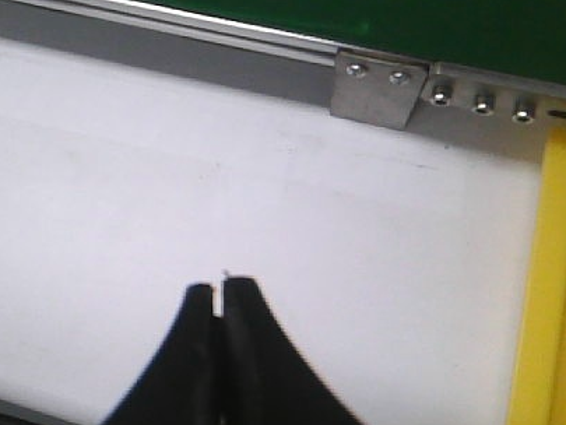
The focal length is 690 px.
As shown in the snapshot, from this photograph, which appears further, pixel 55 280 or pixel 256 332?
pixel 55 280

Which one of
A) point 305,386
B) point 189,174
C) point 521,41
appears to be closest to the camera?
point 305,386

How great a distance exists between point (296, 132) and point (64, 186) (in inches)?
4.35

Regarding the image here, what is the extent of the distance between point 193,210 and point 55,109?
0.085m

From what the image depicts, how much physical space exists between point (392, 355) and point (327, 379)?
0.028 m

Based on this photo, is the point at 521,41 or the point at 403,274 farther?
the point at 403,274

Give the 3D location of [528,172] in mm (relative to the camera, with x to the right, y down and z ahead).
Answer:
(105, -18, 308)

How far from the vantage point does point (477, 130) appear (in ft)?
1.026

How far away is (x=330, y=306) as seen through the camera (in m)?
0.299

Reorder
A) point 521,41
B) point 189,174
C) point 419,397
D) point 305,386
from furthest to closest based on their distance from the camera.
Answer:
point 189,174 > point 419,397 > point 521,41 > point 305,386

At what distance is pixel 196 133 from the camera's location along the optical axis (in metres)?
0.316

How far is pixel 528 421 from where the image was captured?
268mm

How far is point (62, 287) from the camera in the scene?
0.303 meters

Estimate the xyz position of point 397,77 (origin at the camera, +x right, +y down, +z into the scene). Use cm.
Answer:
(4.2, -5.0, 25.5)

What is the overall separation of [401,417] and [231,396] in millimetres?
213

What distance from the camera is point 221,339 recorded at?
0.312ft

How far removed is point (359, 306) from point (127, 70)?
153 mm

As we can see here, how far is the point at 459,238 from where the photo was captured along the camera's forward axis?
0.996ft

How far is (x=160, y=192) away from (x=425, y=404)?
0.465 ft

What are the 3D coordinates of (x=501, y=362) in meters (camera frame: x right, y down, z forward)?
(0.086, 0.059, 0.294)

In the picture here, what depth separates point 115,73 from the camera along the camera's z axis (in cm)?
32.3

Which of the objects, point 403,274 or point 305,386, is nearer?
point 305,386

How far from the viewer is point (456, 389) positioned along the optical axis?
0.292 metres
